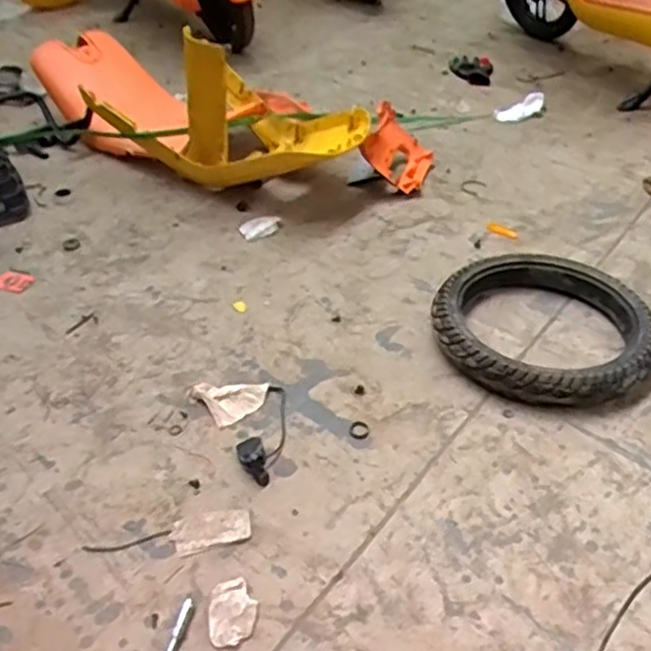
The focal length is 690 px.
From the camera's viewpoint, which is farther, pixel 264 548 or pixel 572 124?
pixel 572 124

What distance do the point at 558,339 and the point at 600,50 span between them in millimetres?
1509

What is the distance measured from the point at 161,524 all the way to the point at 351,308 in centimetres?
52.3

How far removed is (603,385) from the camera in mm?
1025

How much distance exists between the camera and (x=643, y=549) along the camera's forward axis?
2.871ft

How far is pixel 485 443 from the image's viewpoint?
39.94 inches

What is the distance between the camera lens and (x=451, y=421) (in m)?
1.047

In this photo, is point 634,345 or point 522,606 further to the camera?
point 634,345

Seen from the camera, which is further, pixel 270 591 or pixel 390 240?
pixel 390 240

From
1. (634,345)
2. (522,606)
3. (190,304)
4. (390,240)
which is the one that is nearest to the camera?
(522,606)

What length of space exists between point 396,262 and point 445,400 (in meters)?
0.373

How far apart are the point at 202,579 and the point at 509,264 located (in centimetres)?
77.8

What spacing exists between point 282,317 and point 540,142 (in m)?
0.934

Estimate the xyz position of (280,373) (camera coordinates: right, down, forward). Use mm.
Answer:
(-73, 79, 1123)

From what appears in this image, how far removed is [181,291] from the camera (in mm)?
1253

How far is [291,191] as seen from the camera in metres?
1.561

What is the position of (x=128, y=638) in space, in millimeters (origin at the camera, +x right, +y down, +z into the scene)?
(-228, 364, 802)

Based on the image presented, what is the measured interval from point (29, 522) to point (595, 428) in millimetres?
812

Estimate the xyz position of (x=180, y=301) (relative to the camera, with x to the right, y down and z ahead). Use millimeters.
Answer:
(-260, -43, 1238)

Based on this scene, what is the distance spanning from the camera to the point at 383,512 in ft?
3.058

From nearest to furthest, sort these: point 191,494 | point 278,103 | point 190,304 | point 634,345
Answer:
point 191,494
point 634,345
point 190,304
point 278,103

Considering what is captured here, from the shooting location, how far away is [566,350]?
117.4cm

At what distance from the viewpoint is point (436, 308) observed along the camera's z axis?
1.168 m
